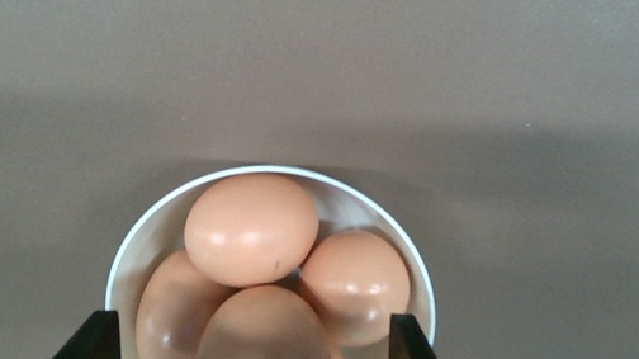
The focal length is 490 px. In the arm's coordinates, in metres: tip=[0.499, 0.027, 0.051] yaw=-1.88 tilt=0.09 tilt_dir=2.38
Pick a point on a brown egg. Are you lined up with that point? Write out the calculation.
Brown egg: pixel (264, 355)
Spot straight below the gripper: (258, 326)
Gap right in the picture ~ 0.003 m
Gap up in the picture ~ -0.001 m
Picture right, in the arm's axes = (cos(yaw), sin(yaw)) = (cos(-1.88), sin(-1.88)) = (-0.304, -0.953)
Picture up, in the arm's axes = (-sin(yaw), cos(yaw)) = (0.953, -0.304)
Move = gap right * picture right + gap up * picture up = 0.003 * (-0.304, -0.953) + (-0.001) * (0.953, -0.304) = (-0.002, -0.003) m
Goal = tip + move = (0.499, 0.027) + (-0.002, -0.003) = (0.497, 0.024) m
Length of the move = sqrt((-0.002)**2 + (-0.003)**2) = 0.004 m
Lined up (within 0.02 m)? 0.004 < 0.02, so yes
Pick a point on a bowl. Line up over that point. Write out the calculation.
Bowl: pixel (345, 209)
Spot straight below the gripper: (258, 326)
Gap right in the picture ~ 0.032 m
Gap up in the picture ~ 0.029 m
Picture right, in the arm's axes = (cos(yaw), sin(yaw)) = (cos(-1.88), sin(-1.88)) = (-0.304, -0.953)
Picture up, in the arm's axes = (-sin(yaw), cos(yaw)) = (0.953, -0.304)
Move = gap right * picture right + gap up * picture up = 0.032 * (-0.304, -0.953) + 0.029 * (0.953, -0.304) = (0.018, -0.039) m
Goal = tip + move = (0.499, 0.027) + (0.018, -0.039) = (0.517, -0.012) m
Length of the move = sqrt(0.018**2 + (-0.039)**2) = 0.043 m
Lined up already (within 0.02 m)? 0.043 >= 0.02, so no
